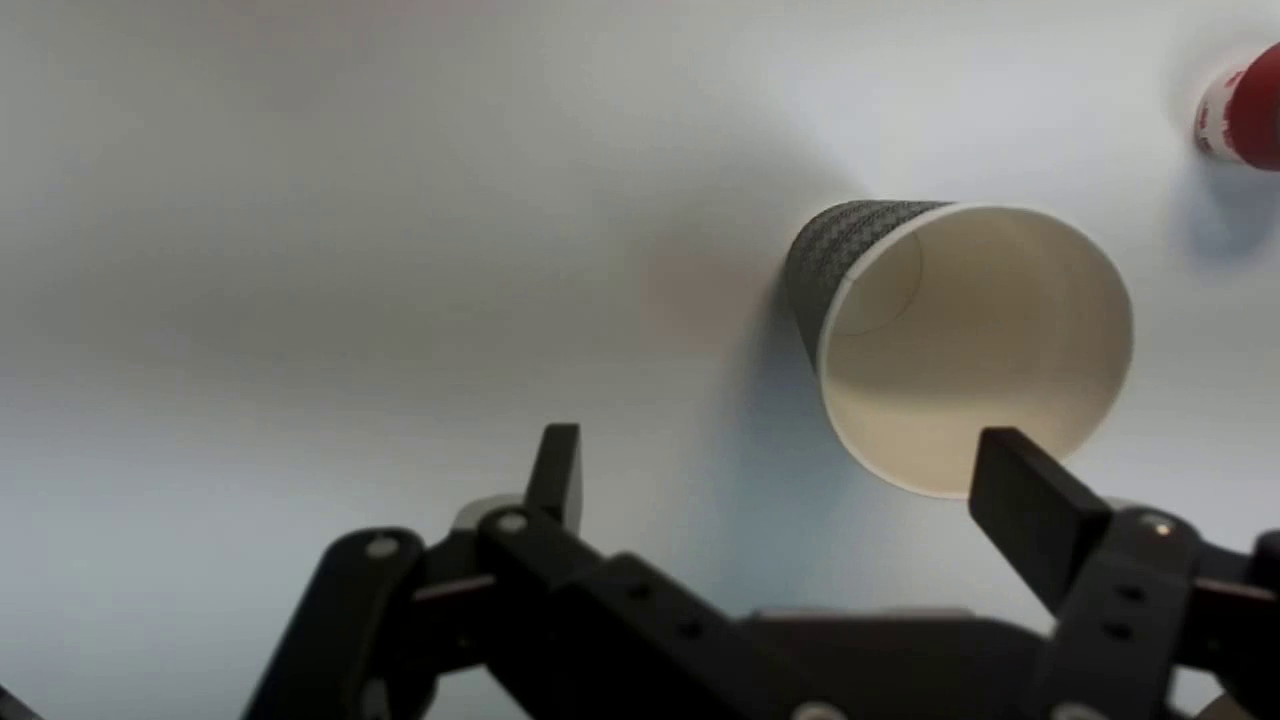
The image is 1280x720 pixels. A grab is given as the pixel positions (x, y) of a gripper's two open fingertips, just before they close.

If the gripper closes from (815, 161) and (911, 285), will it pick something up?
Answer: Yes

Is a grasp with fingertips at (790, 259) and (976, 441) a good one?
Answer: Yes

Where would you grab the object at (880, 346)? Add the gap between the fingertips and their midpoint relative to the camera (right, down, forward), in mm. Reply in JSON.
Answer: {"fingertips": [[1000, 441], [1031, 164]], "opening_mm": 89, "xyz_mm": [116, -16, 229]}

